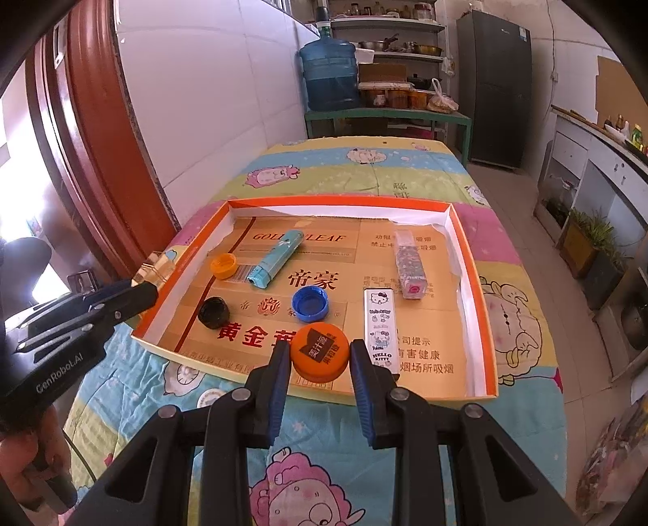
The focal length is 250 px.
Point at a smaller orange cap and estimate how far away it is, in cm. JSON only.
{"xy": [224, 265], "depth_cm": 26.4}
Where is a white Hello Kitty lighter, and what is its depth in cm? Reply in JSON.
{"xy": [381, 330], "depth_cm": 18.3}
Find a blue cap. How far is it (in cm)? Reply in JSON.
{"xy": [310, 304], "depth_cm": 21.5}
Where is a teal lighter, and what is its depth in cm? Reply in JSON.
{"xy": [276, 259], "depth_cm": 24.9}
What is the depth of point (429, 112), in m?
0.887
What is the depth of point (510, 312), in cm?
18.8
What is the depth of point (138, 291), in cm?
13.4
